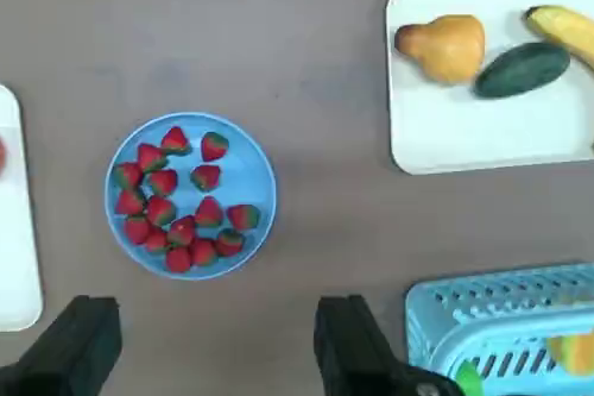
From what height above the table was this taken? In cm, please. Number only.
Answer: 54.5
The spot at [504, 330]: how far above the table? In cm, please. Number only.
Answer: 17.9
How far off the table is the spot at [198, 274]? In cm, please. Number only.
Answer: 2.4
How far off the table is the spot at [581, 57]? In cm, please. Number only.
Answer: 1.8
